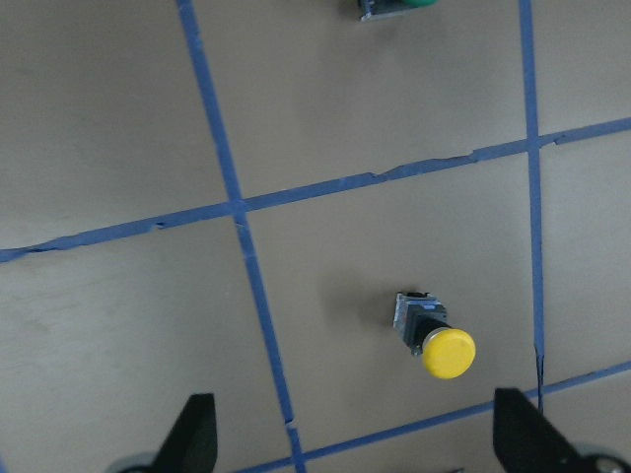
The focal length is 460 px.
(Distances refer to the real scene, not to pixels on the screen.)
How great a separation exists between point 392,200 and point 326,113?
3.35 inches

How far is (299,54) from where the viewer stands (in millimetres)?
316

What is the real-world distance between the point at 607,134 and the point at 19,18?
43.7 cm

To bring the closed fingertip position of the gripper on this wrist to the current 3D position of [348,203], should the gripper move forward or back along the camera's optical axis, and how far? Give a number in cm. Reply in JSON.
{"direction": "forward", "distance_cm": 19.4}

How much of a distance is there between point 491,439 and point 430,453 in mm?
64

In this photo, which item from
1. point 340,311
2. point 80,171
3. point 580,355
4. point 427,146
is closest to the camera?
point 80,171

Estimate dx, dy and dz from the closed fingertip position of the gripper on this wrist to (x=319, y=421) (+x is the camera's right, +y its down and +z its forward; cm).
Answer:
(-1.2, 10.8, 24.9)

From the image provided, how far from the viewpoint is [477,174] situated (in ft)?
1.197

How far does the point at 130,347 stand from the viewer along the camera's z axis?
357mm

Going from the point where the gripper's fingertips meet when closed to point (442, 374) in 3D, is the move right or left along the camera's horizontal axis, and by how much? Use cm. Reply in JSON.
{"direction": "right", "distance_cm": 7.5}

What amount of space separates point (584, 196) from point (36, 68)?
0.424 meters

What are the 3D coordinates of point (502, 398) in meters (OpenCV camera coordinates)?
(0.055, 0.050, 0.139)

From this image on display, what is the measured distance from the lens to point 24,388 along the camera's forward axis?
0.352 m

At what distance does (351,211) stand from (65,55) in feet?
0.726

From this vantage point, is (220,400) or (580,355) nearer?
(220,400)

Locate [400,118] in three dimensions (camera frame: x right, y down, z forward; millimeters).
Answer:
(59, -86, 341)

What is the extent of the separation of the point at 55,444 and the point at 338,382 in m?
0.238

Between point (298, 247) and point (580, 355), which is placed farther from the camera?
point (580, 355)

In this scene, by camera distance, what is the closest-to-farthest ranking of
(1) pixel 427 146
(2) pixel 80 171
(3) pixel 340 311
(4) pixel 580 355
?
(2) pixel 80 171 → (1) pixel 427 146 → (3) pixel 340 311 → (4) pixel 580 355

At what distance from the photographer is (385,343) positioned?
15.61 inches

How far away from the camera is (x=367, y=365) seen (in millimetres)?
399

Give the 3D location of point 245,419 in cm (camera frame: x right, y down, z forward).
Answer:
(-6.6, 16.1, 39.4)

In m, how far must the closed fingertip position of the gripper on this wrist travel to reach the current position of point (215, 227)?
0.213

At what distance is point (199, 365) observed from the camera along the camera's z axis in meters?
0.372

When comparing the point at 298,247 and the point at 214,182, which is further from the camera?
the point at 298,247

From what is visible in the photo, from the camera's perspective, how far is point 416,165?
1.161 feet

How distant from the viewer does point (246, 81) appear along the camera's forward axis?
0.315 m
